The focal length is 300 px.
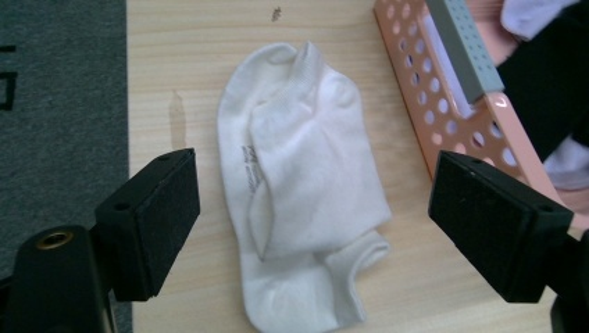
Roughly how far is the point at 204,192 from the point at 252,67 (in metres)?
0.089

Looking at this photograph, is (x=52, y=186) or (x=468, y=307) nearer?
(x=468, y=307)

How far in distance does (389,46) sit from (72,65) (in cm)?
100.5

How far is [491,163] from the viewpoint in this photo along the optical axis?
0.510 ft

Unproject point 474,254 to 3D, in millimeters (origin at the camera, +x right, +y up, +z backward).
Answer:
(50, -24, -83)

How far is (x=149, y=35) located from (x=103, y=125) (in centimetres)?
76.4

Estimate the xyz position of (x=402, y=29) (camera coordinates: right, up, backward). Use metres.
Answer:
(0.077, 0.099, -0.216)

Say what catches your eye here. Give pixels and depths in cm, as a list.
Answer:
- basket (450,117): 18.2 cm
- white sock (299,201): 16.1 cm

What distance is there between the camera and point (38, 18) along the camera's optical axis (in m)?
0.921

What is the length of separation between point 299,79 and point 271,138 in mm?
43

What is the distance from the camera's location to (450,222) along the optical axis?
0.093 meters

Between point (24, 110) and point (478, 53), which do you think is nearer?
point (478, 53)

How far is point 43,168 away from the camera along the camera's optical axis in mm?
789

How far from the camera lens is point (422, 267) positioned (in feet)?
0.639

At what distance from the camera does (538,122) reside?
0.733ft

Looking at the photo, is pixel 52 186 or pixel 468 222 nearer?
pixel 468 222

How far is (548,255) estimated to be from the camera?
68 millimetres

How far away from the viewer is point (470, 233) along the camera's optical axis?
8.4cm
